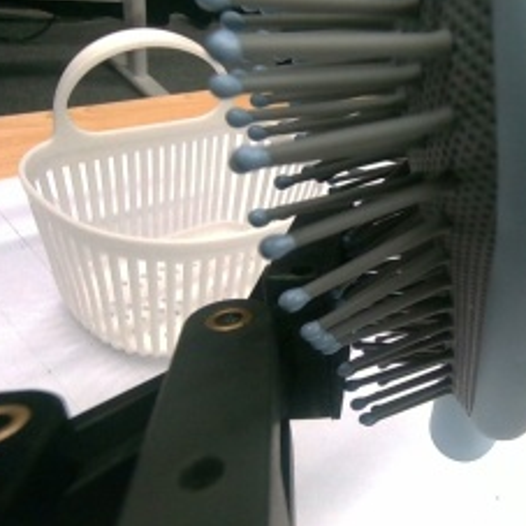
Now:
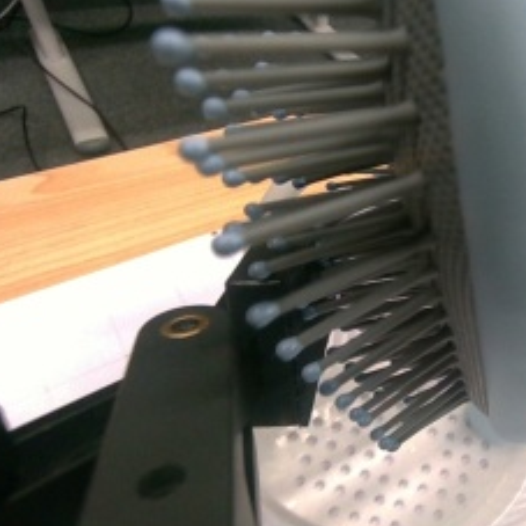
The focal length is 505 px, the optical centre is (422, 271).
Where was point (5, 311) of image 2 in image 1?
out of view
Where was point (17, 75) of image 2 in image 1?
out of view
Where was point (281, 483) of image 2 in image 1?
[94, 317]
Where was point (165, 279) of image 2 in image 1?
out of view
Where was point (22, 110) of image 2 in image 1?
out of view
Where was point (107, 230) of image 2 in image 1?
out of view
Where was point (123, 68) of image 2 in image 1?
out of view
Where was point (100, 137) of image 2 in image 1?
out of view
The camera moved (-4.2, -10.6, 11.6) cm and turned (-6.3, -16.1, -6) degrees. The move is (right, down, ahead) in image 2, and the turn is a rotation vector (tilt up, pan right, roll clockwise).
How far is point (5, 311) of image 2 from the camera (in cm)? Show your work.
Same point in image 1: out of view, so can't triangulate
Depth by eye ≈ 21.8 cm
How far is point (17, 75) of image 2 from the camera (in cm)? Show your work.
Same point in image 1: out of view, so can't triangulate
Depth by eye ≈ 122.0 cm
